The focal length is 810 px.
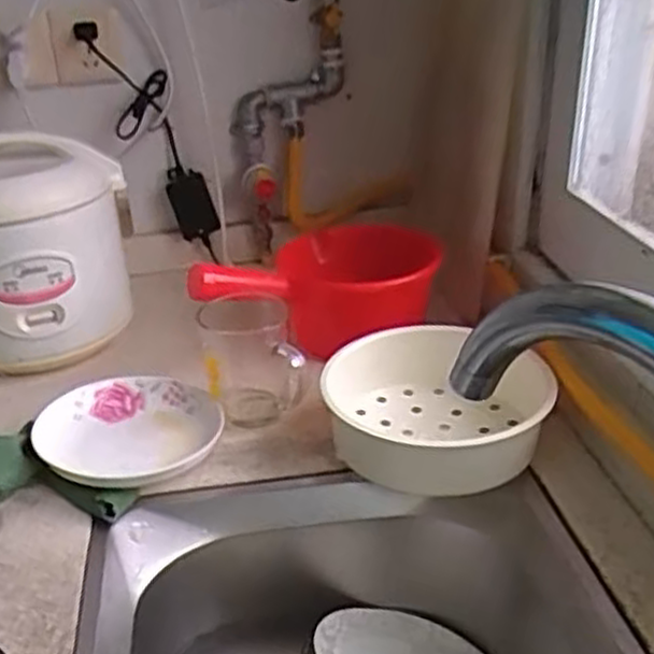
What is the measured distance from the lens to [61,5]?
98.9cm

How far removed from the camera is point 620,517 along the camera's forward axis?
2.103ft

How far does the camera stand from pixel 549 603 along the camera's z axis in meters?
0.64

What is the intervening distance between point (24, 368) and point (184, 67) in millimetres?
417

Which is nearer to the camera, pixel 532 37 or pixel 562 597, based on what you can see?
pixel 562 597

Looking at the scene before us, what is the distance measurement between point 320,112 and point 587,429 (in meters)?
0.58

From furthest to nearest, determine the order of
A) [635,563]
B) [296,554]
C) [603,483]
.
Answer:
1. [296,554]
2. [603,483]
3. [635,563]

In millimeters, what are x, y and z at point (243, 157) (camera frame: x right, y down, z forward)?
(-110, -216, 1080)

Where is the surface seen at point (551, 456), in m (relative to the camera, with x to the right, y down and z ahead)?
(0.195, 0.115, 0.725)

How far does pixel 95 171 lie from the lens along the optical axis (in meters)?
0.89

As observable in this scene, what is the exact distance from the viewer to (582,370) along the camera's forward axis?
725 millimetres

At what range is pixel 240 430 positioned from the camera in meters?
0.77

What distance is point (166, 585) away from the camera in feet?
2.16

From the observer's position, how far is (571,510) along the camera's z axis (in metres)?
0.66

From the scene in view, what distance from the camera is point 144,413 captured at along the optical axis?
796 mm

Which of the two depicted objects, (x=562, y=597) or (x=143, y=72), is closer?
(x=562, y=597)

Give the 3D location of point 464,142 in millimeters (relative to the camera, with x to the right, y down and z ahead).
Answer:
(220, -296, 1401)

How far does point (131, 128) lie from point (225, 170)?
0.458 ft

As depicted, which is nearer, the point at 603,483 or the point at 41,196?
the point at 603,483

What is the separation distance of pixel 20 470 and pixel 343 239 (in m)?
0.46

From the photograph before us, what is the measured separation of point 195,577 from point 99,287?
38.0 centimetres

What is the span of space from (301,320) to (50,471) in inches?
11.96

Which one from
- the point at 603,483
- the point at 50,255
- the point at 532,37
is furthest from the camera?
the point at 532,37
